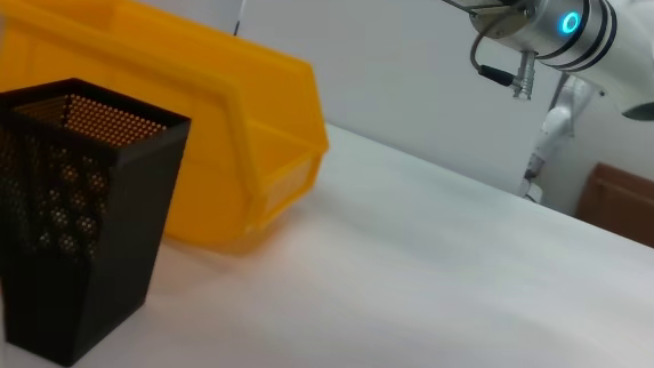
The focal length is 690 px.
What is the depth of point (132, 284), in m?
0.360
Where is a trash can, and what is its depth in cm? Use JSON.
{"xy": [93, 156], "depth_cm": 30.1}
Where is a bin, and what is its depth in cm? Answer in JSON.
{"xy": [232, 116], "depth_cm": 42.9}
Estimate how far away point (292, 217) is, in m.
0.559
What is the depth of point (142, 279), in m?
0.370
